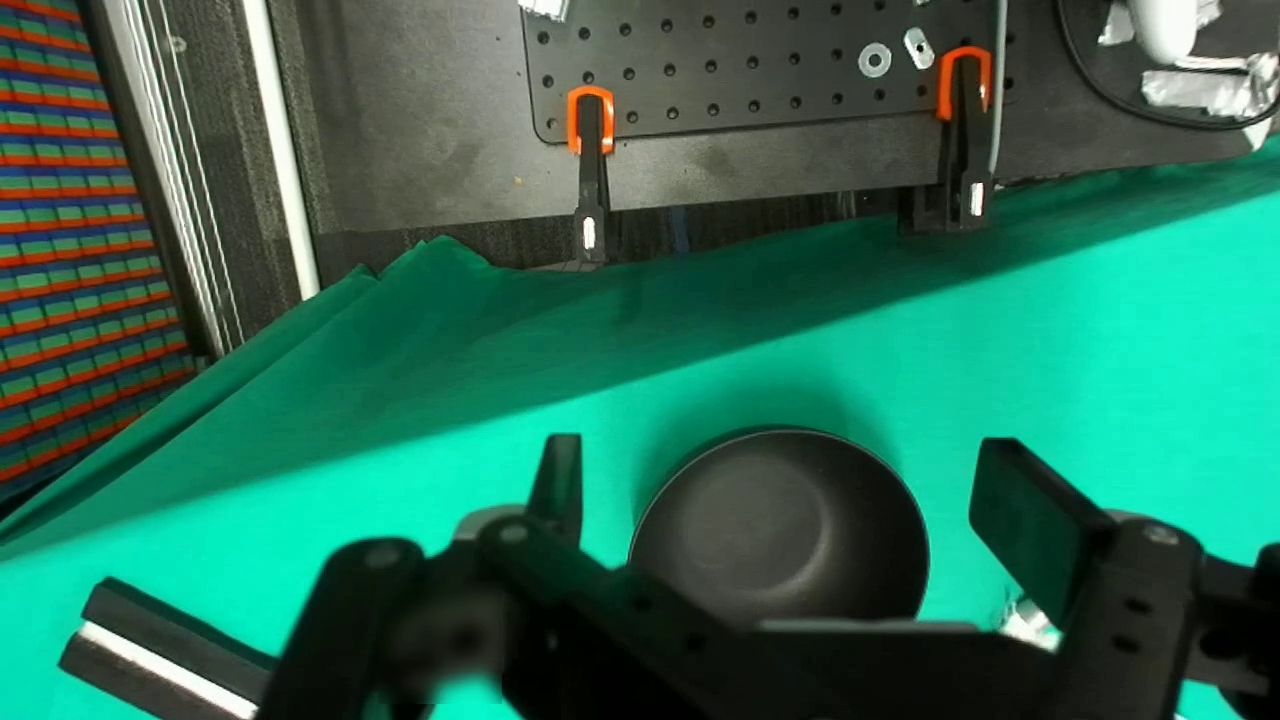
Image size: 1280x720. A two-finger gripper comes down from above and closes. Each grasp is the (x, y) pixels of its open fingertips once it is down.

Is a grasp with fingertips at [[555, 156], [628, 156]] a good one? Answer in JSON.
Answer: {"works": true}

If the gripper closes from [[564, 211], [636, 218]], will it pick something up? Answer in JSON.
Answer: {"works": true}

